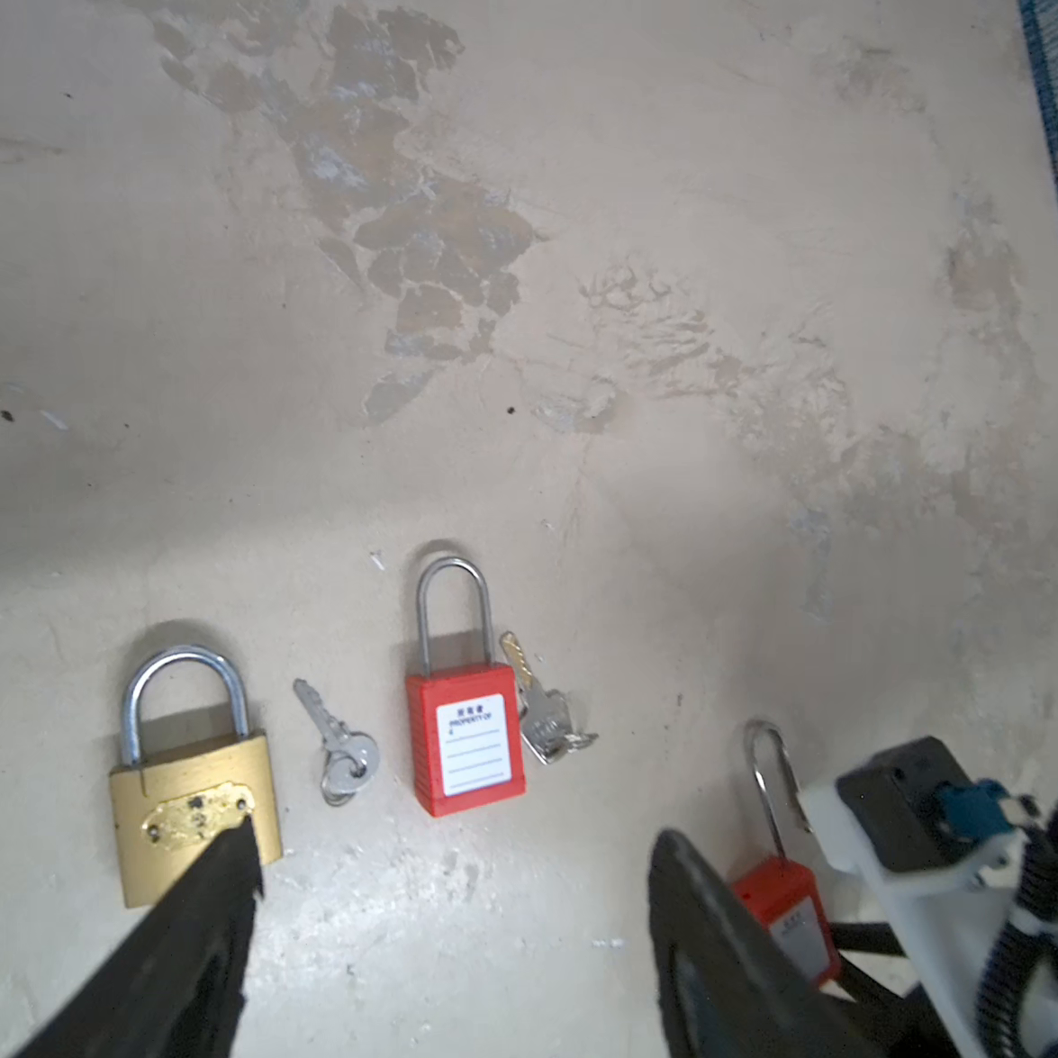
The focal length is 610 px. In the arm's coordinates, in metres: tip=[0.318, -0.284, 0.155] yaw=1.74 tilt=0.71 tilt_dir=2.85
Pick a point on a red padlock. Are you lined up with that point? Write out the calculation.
Red padlock: pixel (779, 890)
Spot straight below the gripper: (311, 731)
Gap right in the picture ≈ 0.209 m
Gap up in the picture ≈ -0.075 m
Picture right, in the arm's axes = (cos(yaw), sin(yaw)) = (cos(1.74), sin(1.74)) = (-0.168, 0.986)
Picture up, in the arm's axes = (-sin(yaw), cos(yaw)) = (-0.986, -0.168)
Move = gap right × picture right + gap up × picture up = 0.209 × (-0.168, 0.986) + (-0.075) × (-0.986, -0.168) = (0.039, 0.219) m
Target = tip + move = (0.318, -0.284) + (0.039, 0.219) = (0.357, -0.065) m
Length of the move = √(0.039² + 0.219²) = 0.222 m
Lined up (within 0.02 m)? 0.222 ≥ 0.02, so no
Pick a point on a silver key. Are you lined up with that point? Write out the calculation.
Silver key: pixel (353, 752)
Spot straight below the gripper: (311, 731)
Gap right in the picture ≈ 0.016 m
Gap up in the picture ≈ -0.008 m
Picture right, in the arm's axes = (cos(yaw), sin(yaw)) = (cos(1.74), sin(1.74)) = (-0.168, 0.986)
Picture up, in the arm's axes = (-sin(yaw), cos(yaw)) = (-0.986, -0.168)
Move = gap right × picture right + gap up × picture up = 0.016 × (-0.168, 0.986) + (-0.008) × (-0.986, -0.168) = (0.005, 0.017) m
Target = tip + move = (0.318, -0.284) + (0.005, 0.017) = (0.323, -0.267) m
Length of the move = √(0.005² + 0.017²) = 0.018 m
Lined up (within 0.02 m)? 0.018 < 0.02, so yes
